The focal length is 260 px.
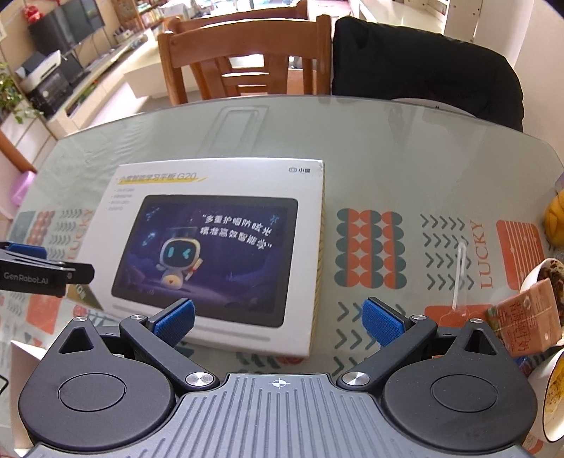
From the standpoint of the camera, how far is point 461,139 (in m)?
0.341

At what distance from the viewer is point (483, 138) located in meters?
0.340

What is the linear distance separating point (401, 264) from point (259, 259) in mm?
159

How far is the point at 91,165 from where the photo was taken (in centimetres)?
40.6

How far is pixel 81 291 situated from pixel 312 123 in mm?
378

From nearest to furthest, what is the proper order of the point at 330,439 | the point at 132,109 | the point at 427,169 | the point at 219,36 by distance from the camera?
the point at 330,439 → the point at 427,169 → the point at 219,36 → the point at 132,109

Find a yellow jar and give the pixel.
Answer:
(555, 221)

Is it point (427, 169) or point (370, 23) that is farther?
point (370, 23)

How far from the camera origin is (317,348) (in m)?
0.237

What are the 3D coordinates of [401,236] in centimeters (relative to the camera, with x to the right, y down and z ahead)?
(14.0, -0.5, 27.9)

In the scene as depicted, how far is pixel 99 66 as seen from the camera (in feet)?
6.066

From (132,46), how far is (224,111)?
3.167m

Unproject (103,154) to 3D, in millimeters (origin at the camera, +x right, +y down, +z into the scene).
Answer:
(-339, -168, 413)

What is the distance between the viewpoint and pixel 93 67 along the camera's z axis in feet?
6.084

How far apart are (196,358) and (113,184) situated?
8.69 inches

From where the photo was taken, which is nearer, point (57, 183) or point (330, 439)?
point (330, 439)

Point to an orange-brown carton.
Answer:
(529,321)

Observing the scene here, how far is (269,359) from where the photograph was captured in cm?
23.6

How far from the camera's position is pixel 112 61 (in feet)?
6.309

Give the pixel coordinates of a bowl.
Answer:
[543, 275]
